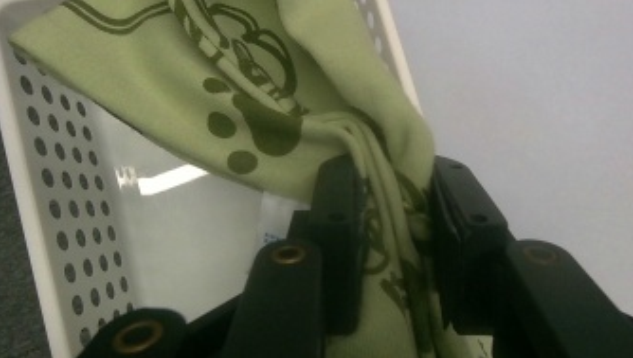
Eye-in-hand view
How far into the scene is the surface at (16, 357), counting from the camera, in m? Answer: 0.88 m
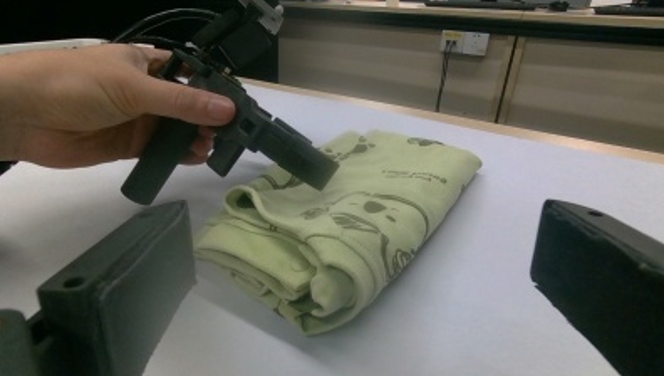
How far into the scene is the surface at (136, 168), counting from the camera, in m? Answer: 0.25 m
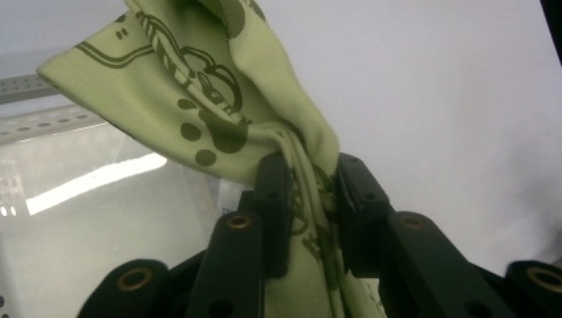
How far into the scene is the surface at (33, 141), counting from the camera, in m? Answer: 0.25 m
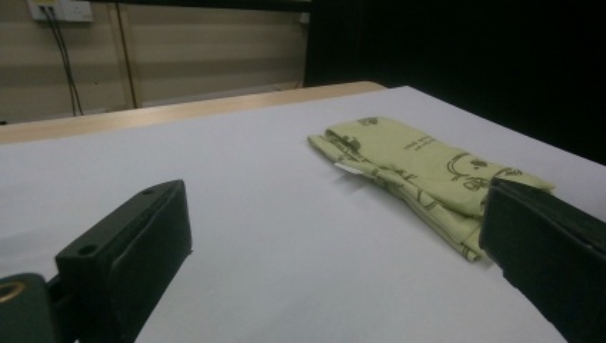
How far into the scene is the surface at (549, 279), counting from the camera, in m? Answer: 0.07 m
